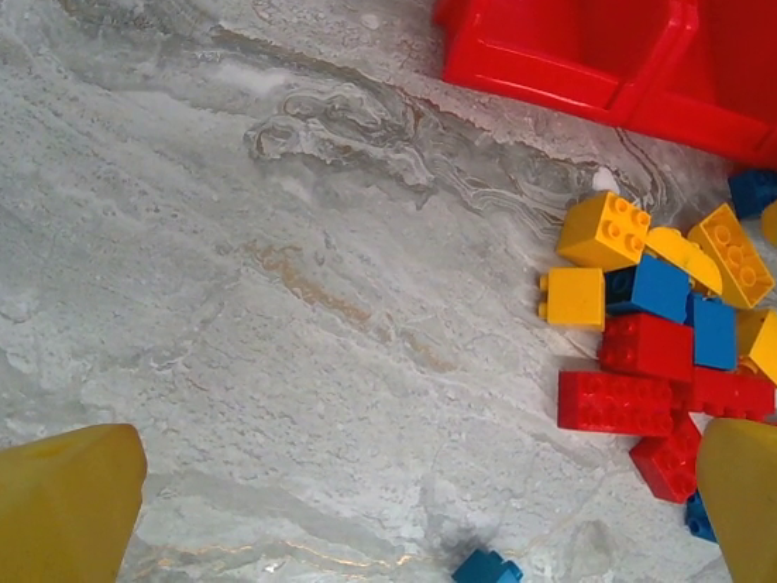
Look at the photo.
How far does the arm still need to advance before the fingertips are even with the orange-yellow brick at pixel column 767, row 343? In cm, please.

Roughly 21.3cm ahead of the tips.

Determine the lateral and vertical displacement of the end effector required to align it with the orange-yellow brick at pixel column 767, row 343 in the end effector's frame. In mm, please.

You'd move 217mm to the right and 129mm down.

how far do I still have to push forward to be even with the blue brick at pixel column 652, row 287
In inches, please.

Close to 8.2in.

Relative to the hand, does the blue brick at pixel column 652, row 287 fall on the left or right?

Right, as far as I can tell.

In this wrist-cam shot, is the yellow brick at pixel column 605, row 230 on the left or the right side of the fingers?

That's right.

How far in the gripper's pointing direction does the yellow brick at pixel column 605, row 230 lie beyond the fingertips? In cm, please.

Around 20.8cm to go.

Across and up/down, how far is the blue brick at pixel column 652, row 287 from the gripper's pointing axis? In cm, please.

The gripper should go 13.5cm to the right and 8.6cm down.

